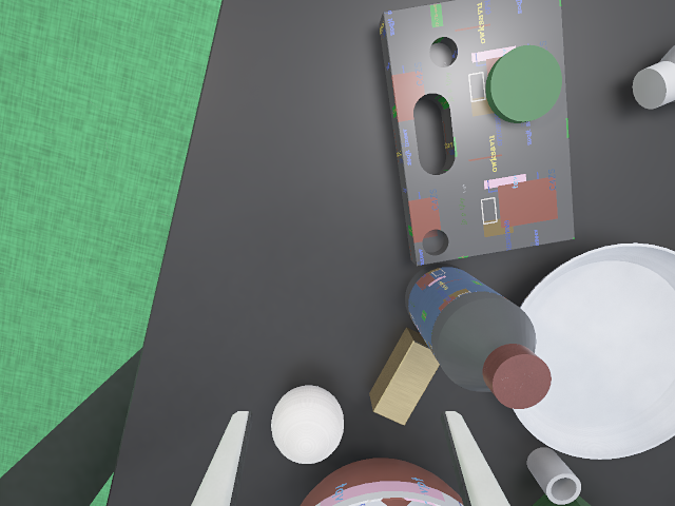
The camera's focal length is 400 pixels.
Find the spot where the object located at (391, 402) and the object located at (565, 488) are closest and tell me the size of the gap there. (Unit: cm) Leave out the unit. 13.5
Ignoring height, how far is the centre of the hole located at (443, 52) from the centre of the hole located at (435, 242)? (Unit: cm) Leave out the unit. 13.8
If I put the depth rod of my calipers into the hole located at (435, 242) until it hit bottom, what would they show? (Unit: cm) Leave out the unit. 1.2
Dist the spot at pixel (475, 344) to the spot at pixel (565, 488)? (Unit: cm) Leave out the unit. 23.9
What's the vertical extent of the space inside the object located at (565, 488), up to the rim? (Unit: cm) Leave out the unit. 2.7
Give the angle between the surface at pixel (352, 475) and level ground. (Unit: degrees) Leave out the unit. 77
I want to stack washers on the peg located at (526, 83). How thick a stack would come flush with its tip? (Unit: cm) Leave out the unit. 0.9
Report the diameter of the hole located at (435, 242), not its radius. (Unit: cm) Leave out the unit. 2.1
